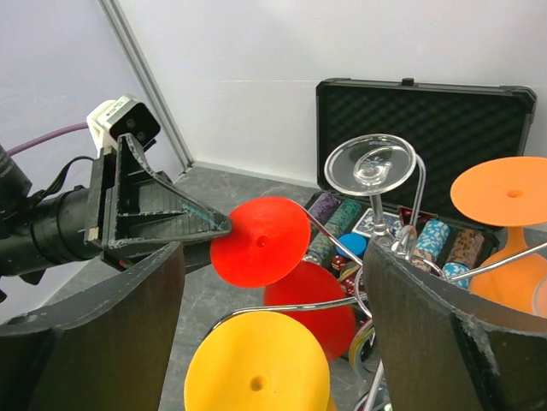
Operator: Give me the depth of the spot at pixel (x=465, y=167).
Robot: 558 mm
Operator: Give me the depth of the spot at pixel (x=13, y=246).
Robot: 284 mm
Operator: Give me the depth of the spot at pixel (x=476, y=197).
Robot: 242 mm
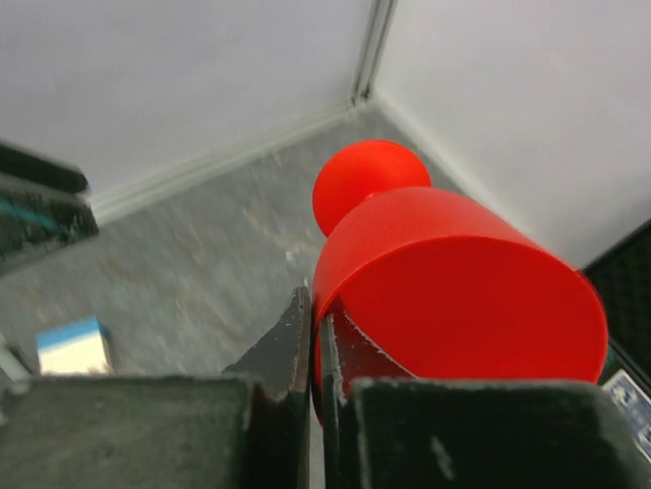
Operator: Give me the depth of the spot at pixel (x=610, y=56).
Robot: 506 mm
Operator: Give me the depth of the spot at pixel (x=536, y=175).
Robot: 650 mm
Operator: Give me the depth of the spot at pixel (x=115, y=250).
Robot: 585 mm
